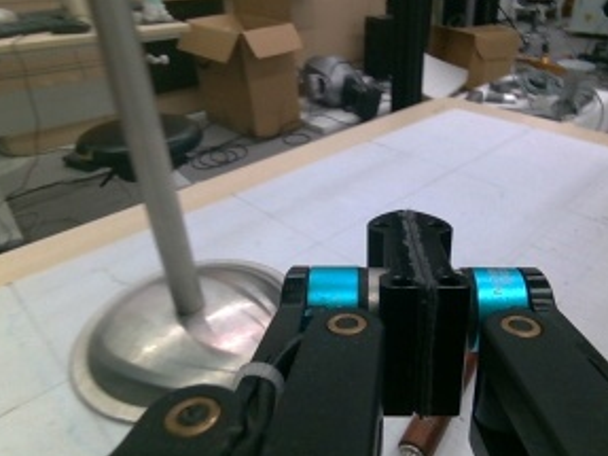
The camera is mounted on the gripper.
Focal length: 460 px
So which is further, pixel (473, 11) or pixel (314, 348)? pixel (473, 11)
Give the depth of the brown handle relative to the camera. approximately 22.1 cm
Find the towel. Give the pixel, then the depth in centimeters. not in frame
